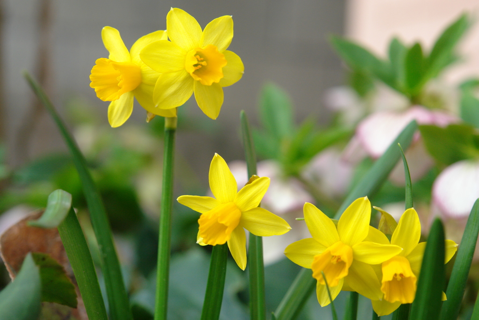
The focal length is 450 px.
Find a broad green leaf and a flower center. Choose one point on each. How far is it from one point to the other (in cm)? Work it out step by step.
Broad green leaf: at (54, 281), depth ≈ 29.5 cm
Flower center: at (114, 78), depth ≈ 26.9 cm
Offset across the image ≈ 13.6 cm
Depth offset = 29.5 - 26.9 = 2.6 cm
Total distance = √(offset across the image² + depth offset²) = √(13.6² + 2.6²) = 13.8 cm
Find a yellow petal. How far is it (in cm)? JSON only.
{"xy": [374, 252], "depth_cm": 23.1}
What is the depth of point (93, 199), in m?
0.312
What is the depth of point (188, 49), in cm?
26.0
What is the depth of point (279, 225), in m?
0.247
